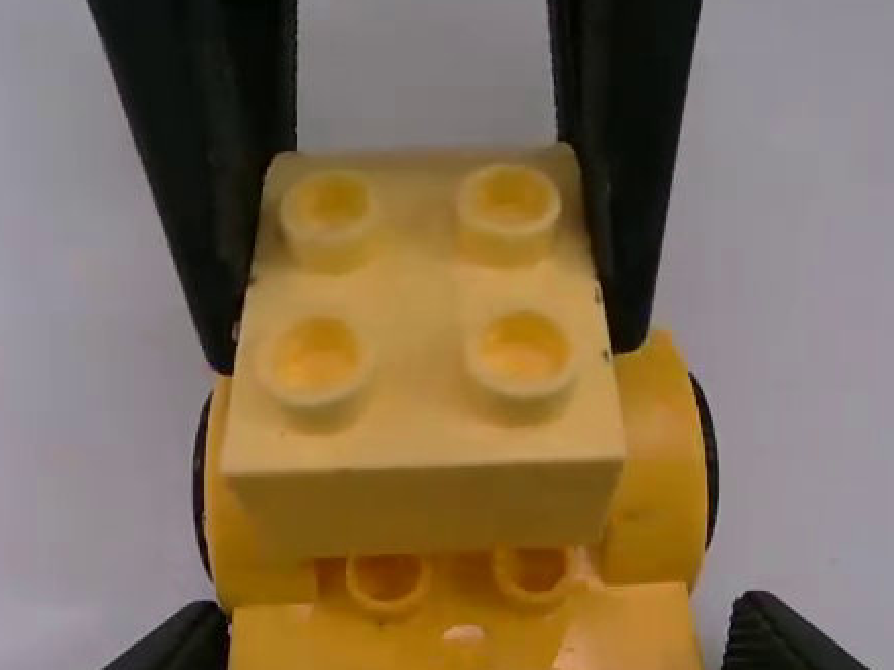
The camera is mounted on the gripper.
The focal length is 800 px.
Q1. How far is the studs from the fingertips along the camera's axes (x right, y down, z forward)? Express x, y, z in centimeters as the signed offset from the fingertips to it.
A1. [-1.0, -1.0, -1.2]

